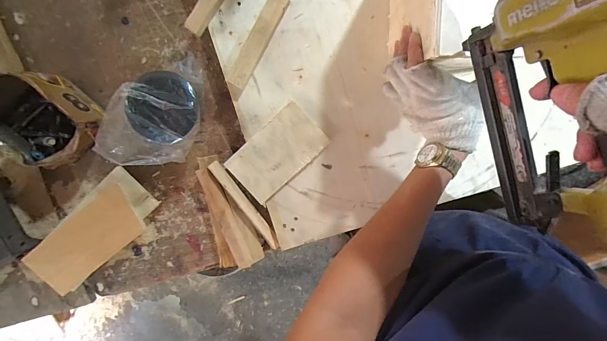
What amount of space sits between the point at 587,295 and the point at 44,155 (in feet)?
2.374

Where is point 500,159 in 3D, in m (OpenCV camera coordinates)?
(0.195, -0.011, 0.303)

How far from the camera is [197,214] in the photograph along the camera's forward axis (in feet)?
1.819

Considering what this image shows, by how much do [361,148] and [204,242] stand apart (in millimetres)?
327

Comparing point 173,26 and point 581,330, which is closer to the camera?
point 581,330

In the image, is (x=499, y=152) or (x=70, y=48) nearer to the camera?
(x=499, y=152)

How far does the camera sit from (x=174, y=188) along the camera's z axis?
0.542 meters

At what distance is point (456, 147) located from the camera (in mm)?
383

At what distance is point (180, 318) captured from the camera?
136.4 centimetres

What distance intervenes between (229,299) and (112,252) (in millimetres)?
902

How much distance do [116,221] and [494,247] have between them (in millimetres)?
609

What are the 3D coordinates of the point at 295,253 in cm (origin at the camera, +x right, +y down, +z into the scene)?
(-3.7, 36.5, 134.9)

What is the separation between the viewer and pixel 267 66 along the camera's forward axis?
0.483 metres

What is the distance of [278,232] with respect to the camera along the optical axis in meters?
0.524

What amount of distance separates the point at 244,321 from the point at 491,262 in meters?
1.293

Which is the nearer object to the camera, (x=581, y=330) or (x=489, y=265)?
(x=581, y=330)

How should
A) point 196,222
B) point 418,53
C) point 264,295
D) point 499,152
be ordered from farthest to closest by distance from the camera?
point 264,295
point 196,222
point 418,53
point 499,152

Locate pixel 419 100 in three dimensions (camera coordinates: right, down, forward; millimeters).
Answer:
(142, -86, 377)

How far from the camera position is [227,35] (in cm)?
47.9

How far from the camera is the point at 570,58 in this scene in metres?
0.216

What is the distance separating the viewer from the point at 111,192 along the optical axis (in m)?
0.543

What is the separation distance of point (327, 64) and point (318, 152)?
141 mm

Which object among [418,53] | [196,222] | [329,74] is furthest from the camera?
[196,222]
